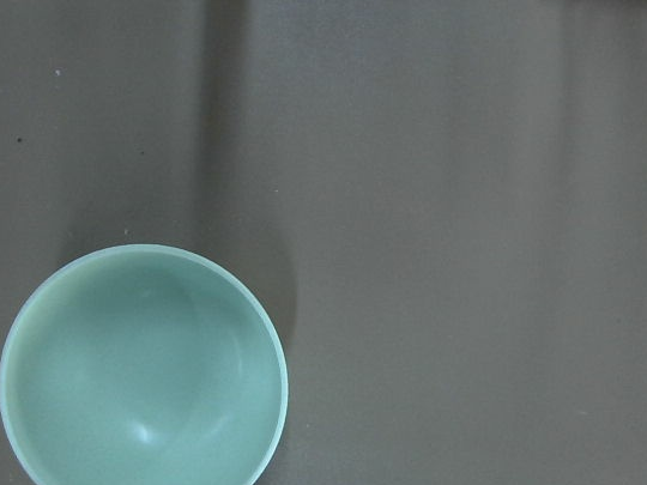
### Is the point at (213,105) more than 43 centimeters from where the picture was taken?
No.

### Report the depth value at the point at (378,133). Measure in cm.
The point at (378,133) sits about 31.1 centimeters away.

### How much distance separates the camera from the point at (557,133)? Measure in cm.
Roughly 31.1 centimeters.

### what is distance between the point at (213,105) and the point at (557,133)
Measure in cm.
My estimate is 19.3 centimeters.

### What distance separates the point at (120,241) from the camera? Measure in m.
That's 0.313 meters.

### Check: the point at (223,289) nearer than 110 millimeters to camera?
No.

